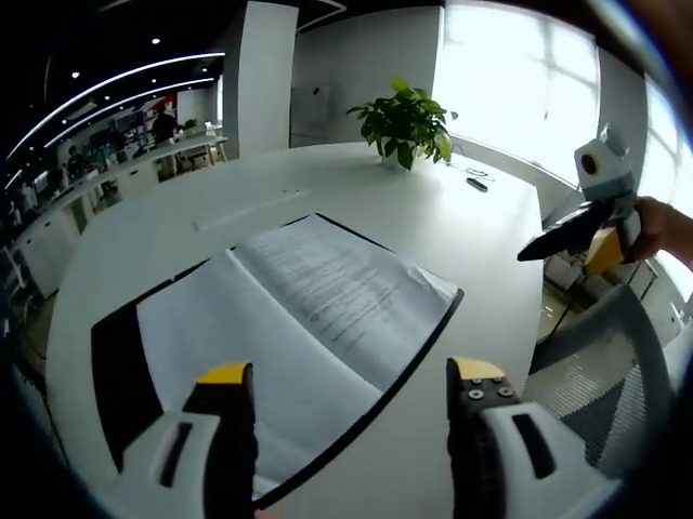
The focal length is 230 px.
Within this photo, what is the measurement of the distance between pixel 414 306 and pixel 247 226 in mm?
334

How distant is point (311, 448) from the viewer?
0.447ft

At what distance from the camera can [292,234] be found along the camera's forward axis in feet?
1.227

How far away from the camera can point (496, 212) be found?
59.1cm

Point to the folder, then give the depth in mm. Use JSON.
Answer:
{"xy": [315, 314], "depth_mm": 244}

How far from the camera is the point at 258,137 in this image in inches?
94.16

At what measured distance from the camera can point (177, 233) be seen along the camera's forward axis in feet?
1.240

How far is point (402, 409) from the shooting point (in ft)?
0.568

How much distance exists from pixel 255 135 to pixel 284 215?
2599 mm

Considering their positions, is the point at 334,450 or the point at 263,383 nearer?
the point at 334,450

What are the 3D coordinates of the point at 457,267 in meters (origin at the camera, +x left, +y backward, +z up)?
(-0.179, -0.350, -0.013)

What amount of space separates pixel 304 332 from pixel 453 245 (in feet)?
1.046

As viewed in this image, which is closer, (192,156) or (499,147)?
(499,147)

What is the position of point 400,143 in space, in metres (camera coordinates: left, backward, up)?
(-0.175, -0.705, 0.406)

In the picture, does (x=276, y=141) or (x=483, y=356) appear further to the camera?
(x=276, y=141)

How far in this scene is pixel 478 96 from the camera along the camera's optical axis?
5.135 ft

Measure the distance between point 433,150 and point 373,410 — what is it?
2.952 ft

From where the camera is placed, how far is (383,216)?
47.4 cm
